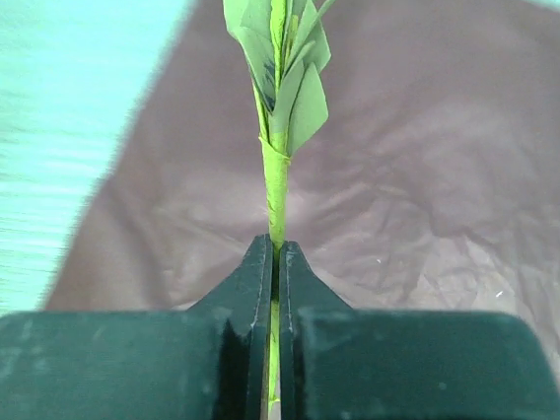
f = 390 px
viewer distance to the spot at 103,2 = 12.8 in
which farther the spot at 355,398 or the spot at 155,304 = the spot at 155,304
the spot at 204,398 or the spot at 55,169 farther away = the spot at 55,169
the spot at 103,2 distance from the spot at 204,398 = 14.8 in
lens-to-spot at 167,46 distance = 12.4 in
